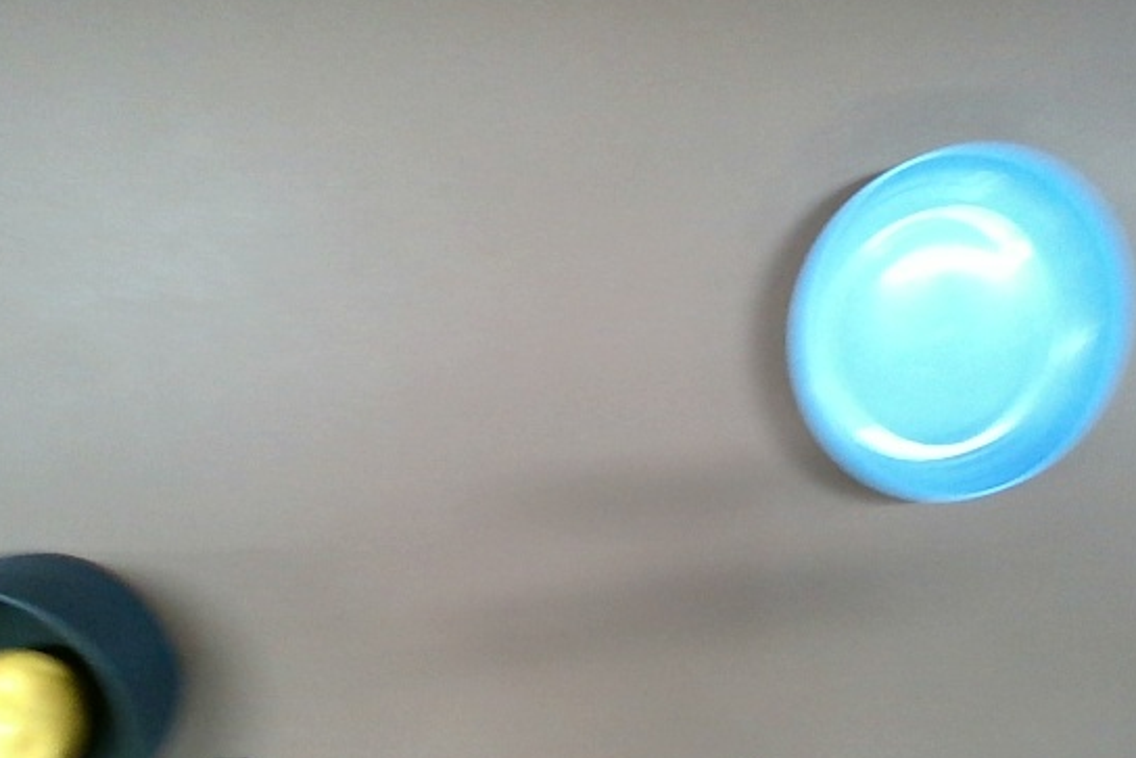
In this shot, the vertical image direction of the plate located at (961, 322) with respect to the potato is up.
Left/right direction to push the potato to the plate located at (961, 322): right.
